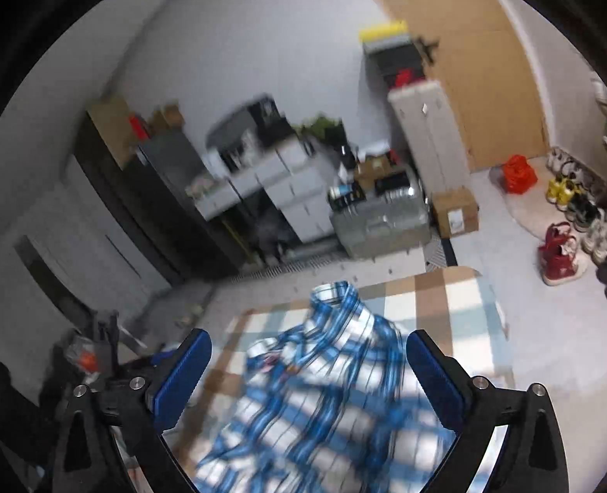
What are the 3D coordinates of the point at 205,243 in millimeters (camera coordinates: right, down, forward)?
(-749, -30, 1735)

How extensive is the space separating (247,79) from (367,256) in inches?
55.70

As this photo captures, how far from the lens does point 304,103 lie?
138.4 centimetres

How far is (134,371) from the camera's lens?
0.156 meters

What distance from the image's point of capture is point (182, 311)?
72.82 inches

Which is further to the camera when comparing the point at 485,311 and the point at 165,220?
the point at 165,220

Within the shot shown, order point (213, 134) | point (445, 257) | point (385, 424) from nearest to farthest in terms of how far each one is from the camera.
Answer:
point (385, 424) < point (445, 257) < point (213, 134)

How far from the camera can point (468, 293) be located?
31.7 cm

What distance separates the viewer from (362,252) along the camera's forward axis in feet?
3.839

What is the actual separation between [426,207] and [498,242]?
38.4 cm

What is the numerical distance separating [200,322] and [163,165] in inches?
46.39

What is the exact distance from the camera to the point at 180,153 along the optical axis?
1635 mm

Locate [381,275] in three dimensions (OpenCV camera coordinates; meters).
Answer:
(0.361, 0.132, 1.070)

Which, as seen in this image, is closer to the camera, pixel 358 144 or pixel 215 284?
pixel 358 144

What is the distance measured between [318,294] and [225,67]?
68.31 inches

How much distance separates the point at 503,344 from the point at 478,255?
0.787m

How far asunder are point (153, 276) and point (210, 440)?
2.661 m

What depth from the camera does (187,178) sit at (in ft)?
5.400

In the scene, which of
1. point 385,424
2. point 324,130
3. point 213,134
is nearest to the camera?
point 385,424

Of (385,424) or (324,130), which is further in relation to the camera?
(324,130)

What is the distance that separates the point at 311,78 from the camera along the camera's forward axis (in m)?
1.270

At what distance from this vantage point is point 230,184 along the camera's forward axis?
4.548 feet

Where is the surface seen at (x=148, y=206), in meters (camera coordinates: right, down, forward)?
(-1.291, -0.355, 1.692)
